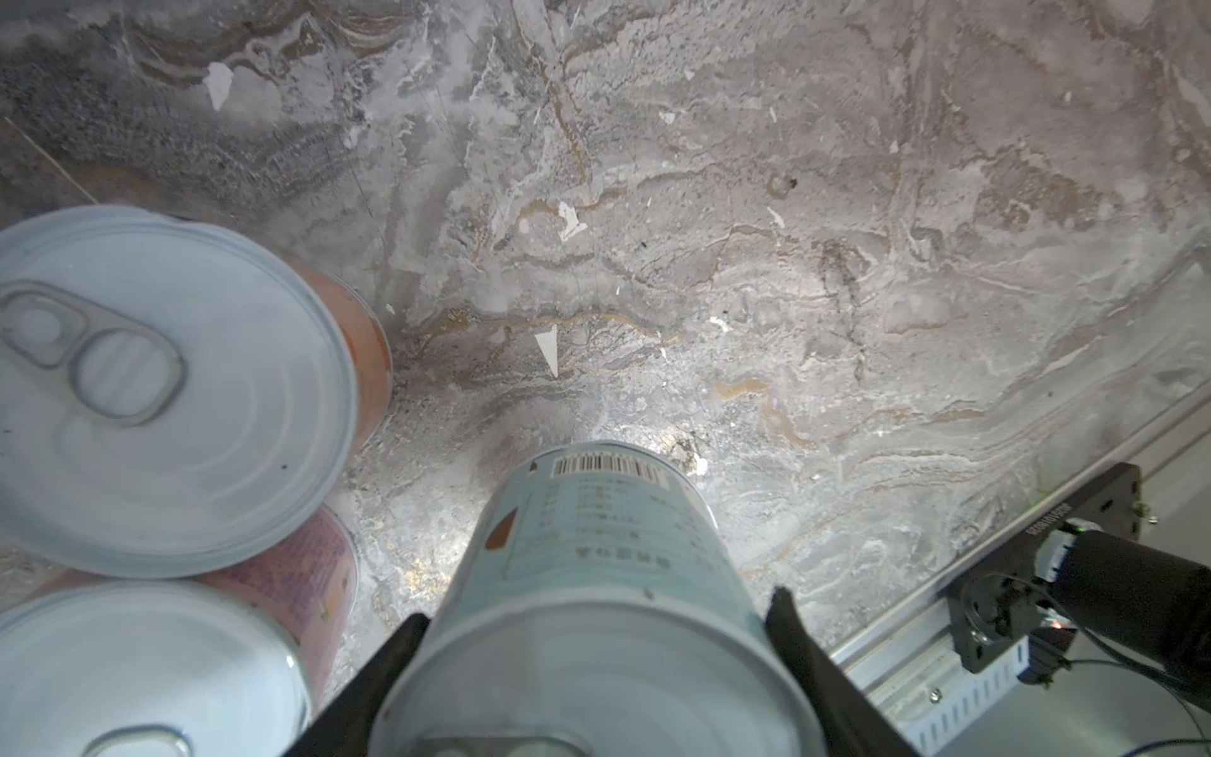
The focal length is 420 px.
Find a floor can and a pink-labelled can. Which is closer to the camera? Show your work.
Floor can: pixel (178, 371), depth ≈ 9.3 cm
Pink-labelled can: pixel (300, 579), depth ≈ 12.3 cm
Compare the depths: 9.3 < 12.3
Closer: floor can
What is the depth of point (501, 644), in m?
0.062
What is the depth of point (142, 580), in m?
0.096
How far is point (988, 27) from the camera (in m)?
0.227
